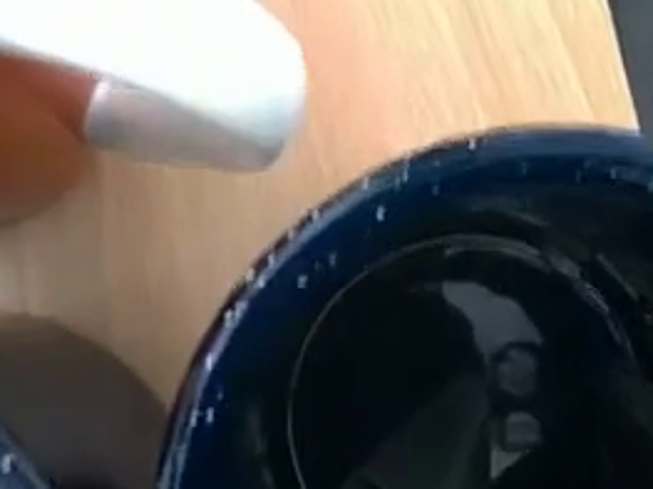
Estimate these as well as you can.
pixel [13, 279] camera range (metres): 0.19
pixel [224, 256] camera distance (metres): 0.19
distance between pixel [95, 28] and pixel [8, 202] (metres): 0.09
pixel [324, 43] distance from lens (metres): 0.19
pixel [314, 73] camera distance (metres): 0.19
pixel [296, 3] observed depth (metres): 0.19
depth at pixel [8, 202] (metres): 0.17
